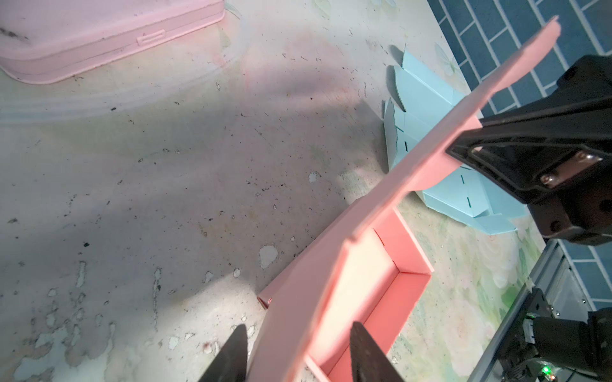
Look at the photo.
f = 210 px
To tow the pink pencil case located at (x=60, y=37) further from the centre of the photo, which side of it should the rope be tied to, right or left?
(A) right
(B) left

B

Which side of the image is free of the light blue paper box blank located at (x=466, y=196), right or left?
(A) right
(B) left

B

